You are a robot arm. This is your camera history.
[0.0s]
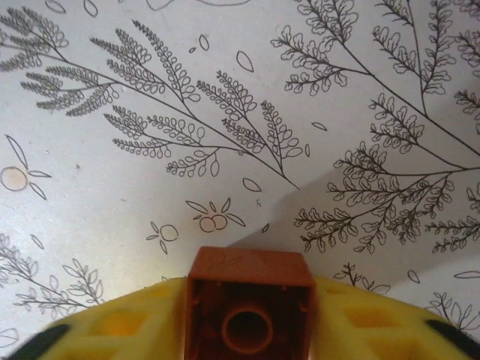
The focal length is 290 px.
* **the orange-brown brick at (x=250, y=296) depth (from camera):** 78 mm.
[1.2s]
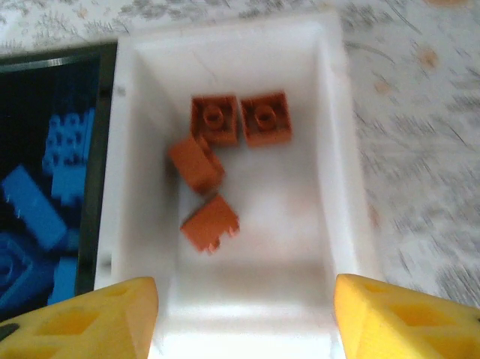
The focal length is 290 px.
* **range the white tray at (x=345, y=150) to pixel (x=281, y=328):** 92 mm.
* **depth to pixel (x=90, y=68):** 177 mm.
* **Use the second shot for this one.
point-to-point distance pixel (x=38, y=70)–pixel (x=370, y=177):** 224 mm.
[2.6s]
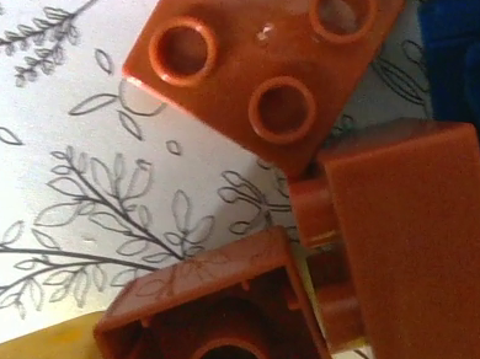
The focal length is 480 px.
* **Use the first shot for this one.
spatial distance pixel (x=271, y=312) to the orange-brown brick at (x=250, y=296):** 8 mm.
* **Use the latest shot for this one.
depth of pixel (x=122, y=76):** 90 mm.
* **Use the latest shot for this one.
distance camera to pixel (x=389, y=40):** 87 mm.
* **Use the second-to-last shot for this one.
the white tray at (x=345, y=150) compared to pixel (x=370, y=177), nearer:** The white tray at (x=345, y=150).
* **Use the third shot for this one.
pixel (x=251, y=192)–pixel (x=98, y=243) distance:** 31 mm.
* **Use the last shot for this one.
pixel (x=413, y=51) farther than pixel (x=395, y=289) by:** 26 mm.
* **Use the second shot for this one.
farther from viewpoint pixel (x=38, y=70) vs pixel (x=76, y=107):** Pixel (x=76, y=107).
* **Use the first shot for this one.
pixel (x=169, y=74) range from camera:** 87 mm.
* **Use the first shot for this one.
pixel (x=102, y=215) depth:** 93 mm.
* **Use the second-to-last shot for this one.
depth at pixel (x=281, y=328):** 143 mm.
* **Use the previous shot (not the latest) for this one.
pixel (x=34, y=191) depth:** 196 mm.
